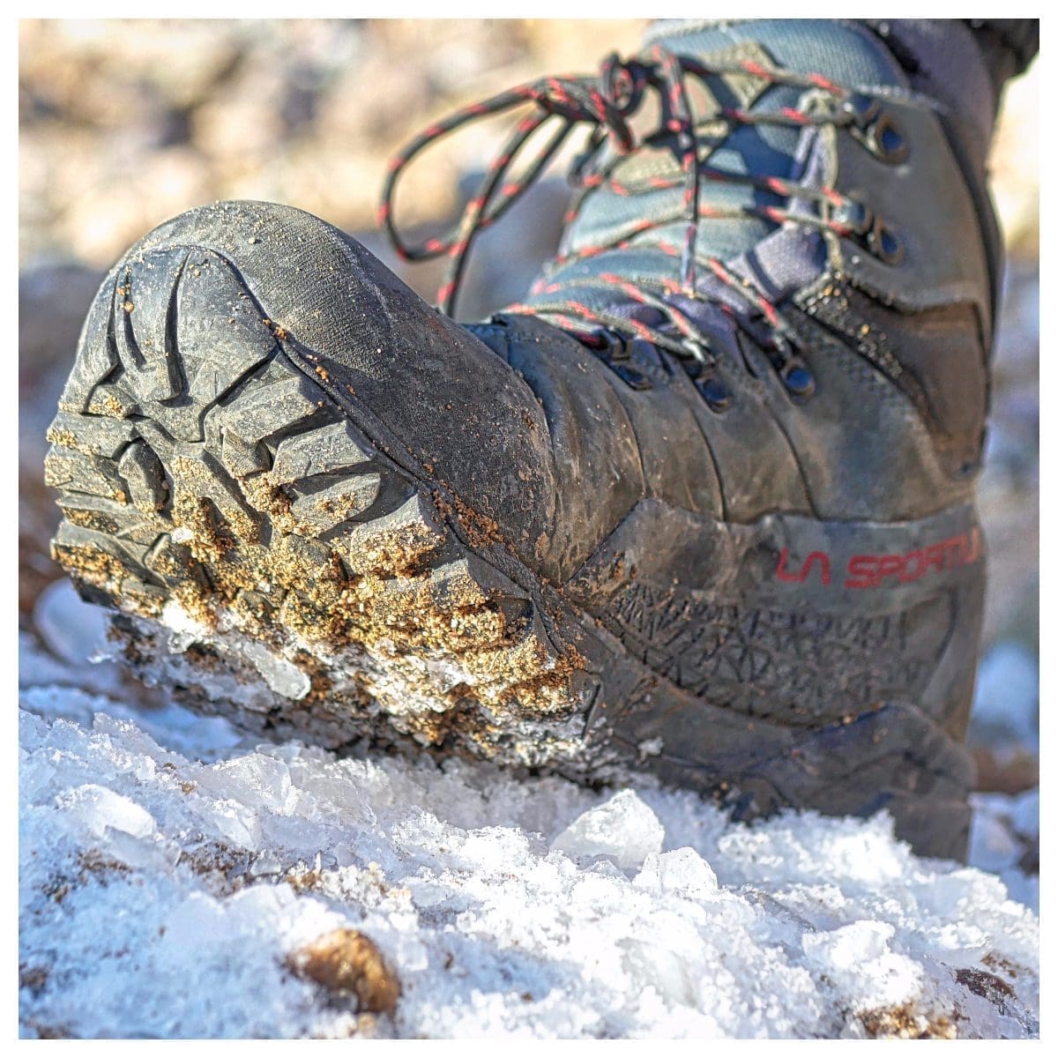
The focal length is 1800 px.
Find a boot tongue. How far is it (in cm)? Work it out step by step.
Pixel: (730, 155)
Edge pixels: (530, 301), (838, 22)
Size in pixels = sqrt((838 - 530)^2 + (301 - 22)^2) = 416 px
Real size: about 11.3 cm
Depth = focal length * real size / size in pixels = 1800 * 11.3 / 416 = 48.9 cm
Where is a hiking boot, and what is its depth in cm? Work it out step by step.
Pixel: (581, 446)
Edge pixels: (60, 529), (987, 383)
Size in pixels = sqrt((987 - 60)^2 + (529 - 383)^2) = 938 px
Real size: about 22.1 cm
Depth = focal length * real size / size in pixels = 1800 * 22.1 / 938 = 42.4 cm
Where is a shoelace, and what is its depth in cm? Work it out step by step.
Pixel: (614, 126)
Edge pixels: (386, 189), (898, 152)
Size in pixels = sqrt((898 - 386)^2 + (189 - 152)^2) = 513 px
Real size: about 13.7 cm
Depth = focal length * real size / size in pixels = 1800 * 13.7 / 513 = 48.1 cm
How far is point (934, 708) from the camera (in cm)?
49.7
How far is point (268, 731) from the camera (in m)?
0.429
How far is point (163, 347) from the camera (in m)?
0.360
